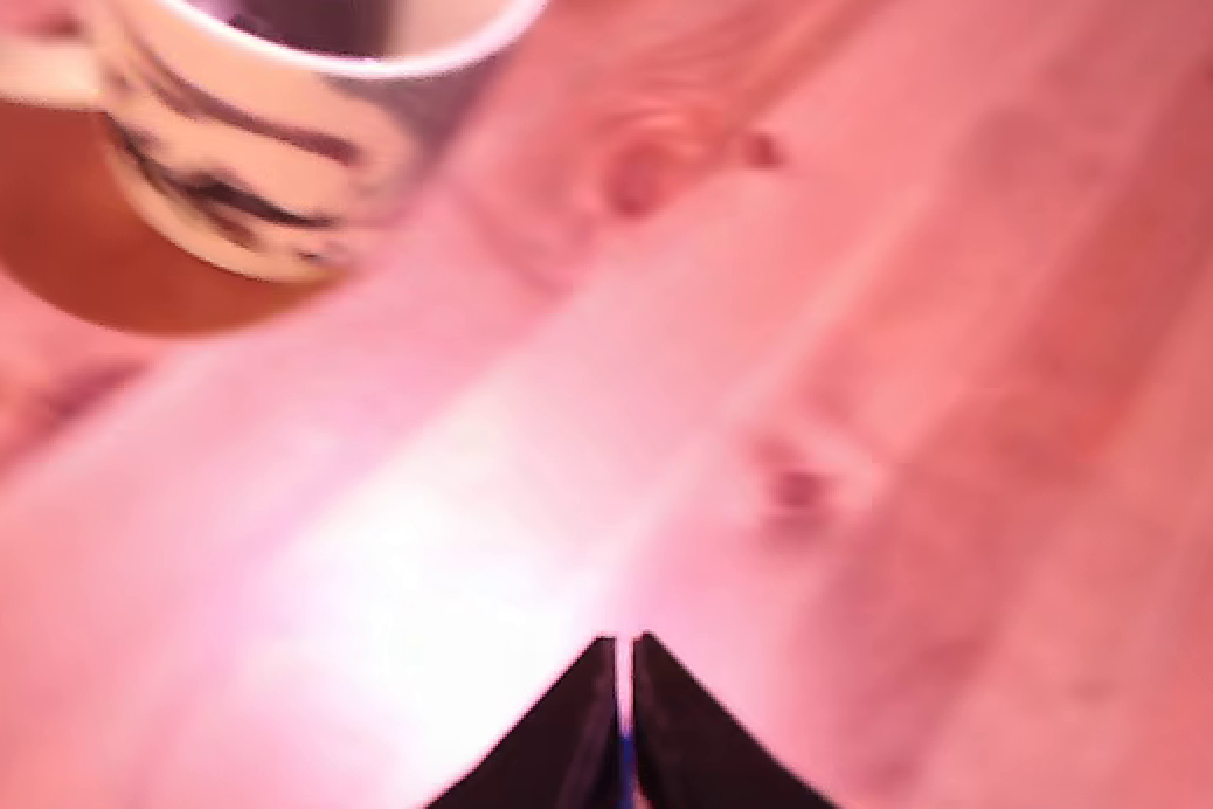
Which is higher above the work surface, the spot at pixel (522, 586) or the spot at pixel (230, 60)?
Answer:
spot at pixel (230, 60)
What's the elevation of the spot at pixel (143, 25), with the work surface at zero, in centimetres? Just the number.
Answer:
7.2
